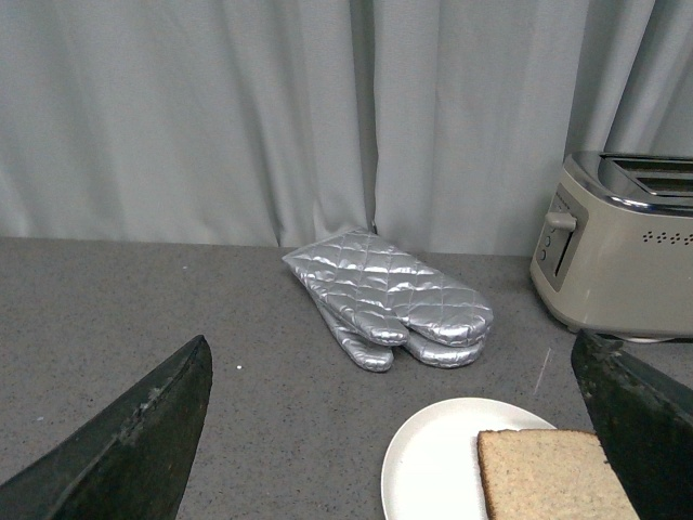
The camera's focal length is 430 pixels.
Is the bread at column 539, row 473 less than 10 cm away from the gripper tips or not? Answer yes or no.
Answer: no
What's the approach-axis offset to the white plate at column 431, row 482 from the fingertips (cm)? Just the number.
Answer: 14.7
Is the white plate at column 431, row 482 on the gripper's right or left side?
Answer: right
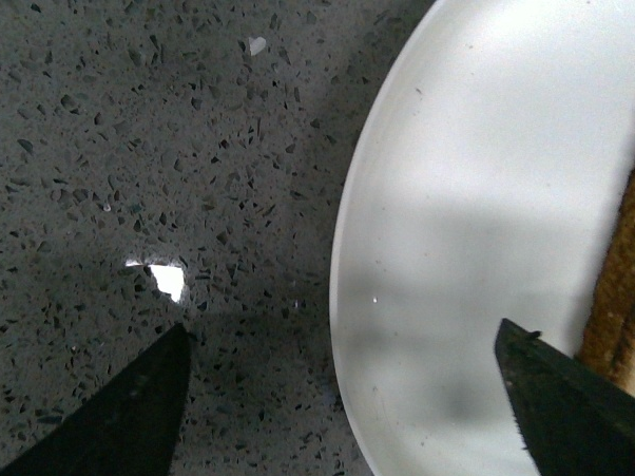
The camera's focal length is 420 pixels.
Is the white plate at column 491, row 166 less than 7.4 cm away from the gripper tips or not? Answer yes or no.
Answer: yes
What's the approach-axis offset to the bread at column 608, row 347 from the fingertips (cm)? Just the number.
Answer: 0.6
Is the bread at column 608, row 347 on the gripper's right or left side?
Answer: right
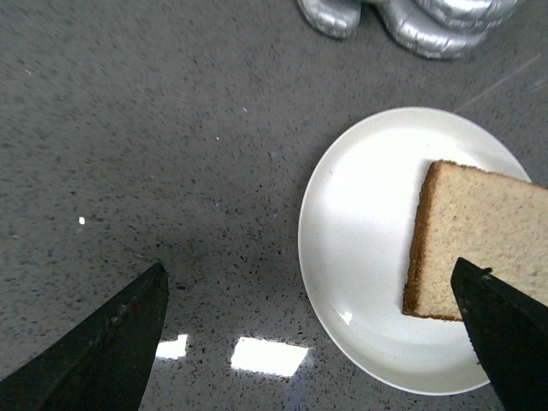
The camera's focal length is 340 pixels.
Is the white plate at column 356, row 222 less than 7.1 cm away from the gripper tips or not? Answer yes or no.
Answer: no
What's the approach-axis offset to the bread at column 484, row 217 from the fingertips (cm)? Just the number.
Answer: 11.9
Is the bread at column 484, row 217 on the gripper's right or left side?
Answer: right
